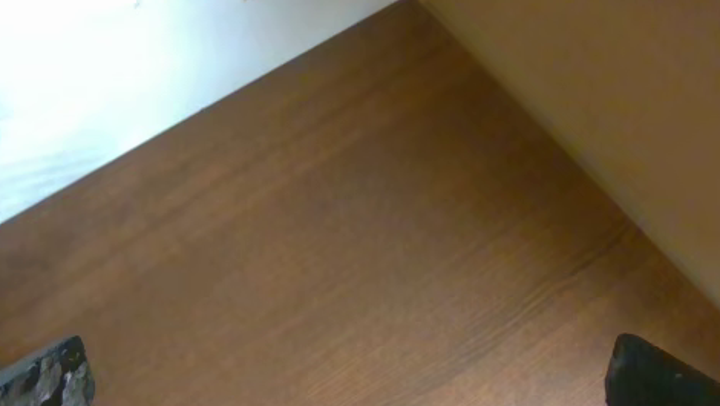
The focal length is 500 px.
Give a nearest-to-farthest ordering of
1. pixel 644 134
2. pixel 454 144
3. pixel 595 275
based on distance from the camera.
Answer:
1. pixel 644 134
2. pixel 595 275
3. pixel 454 144

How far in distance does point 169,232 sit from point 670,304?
0.543 metres

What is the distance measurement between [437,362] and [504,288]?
10.5cm

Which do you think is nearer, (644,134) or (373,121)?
(644,134)

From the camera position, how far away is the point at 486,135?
1.961 ft

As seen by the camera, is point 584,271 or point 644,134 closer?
point 644,134

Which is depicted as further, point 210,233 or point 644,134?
point 210,233

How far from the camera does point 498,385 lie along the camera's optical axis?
1.625ft

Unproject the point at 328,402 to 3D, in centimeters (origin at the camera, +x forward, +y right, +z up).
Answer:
(49.2, -3.1, -19.3)

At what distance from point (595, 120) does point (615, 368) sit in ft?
1.598

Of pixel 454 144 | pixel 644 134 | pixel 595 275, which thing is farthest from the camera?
pixel 454 144

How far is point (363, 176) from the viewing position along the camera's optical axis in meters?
0.580

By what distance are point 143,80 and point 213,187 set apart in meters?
0.140

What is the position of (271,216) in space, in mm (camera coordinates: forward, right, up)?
(564, -100, -15)

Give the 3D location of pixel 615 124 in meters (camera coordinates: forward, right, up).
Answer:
(0.501, 0.258, 0.079)

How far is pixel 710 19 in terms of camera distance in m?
0.359

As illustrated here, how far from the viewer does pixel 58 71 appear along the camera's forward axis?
0.453 metres

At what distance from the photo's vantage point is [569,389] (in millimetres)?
493

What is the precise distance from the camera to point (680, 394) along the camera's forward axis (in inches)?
2.98

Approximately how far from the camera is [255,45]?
0.582 metres

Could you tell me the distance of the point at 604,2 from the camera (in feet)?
1.407

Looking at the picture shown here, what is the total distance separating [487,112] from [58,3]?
462 millimetres

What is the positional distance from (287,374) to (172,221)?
0.215 m
